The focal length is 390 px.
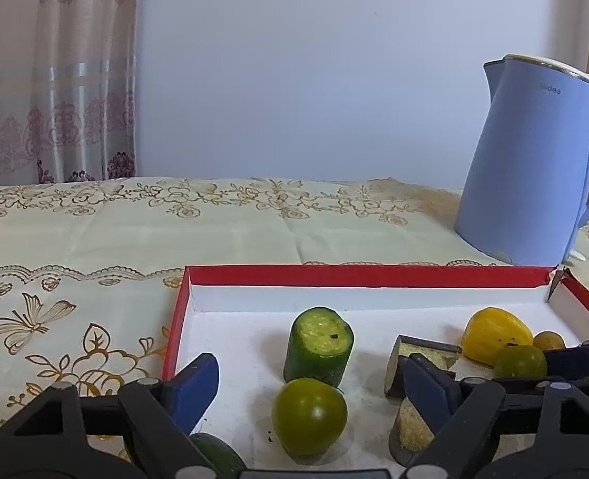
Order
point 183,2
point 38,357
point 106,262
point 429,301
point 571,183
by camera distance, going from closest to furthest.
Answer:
point 38,357
point 429,301
point 106,262
point 571,183
point 183,2

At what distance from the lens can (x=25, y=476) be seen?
0.048m

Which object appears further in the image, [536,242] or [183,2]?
[183,2]

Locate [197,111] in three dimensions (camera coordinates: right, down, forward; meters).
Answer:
(-0.288, -0.381, 1.108)

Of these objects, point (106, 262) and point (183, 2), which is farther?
point (183, 2)

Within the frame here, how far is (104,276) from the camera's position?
291 millimetres

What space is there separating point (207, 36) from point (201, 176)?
1.413 feet

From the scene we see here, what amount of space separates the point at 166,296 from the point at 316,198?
27.3cm

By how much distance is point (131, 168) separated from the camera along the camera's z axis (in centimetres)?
122.5

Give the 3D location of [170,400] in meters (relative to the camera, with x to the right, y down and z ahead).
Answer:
(-0.036, 0.045, 0.101)

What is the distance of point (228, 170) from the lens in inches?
45.50

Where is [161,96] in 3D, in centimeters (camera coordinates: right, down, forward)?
(-41.1, -44.5, 111.3)

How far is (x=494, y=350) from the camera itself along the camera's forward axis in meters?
0.221

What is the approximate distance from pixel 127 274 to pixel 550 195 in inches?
16.71

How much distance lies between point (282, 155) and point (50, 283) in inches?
34.69

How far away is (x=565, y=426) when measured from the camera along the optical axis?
0.232 ft

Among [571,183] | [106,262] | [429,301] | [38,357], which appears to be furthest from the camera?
[571,183]

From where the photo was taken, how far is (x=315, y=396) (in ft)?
0.534

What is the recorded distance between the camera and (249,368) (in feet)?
0.718

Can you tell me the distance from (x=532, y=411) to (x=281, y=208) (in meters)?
0.394

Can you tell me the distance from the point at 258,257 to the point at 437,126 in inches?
30.98

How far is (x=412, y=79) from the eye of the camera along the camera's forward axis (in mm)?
917

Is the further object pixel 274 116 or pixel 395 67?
pixel 274 116
